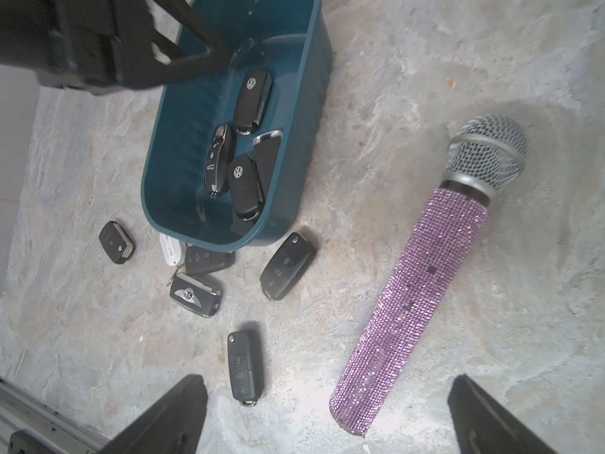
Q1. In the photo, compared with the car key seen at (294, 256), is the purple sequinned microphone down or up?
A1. up

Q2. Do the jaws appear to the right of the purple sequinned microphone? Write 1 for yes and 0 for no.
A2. 0

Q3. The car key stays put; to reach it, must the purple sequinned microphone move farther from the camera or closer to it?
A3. farther

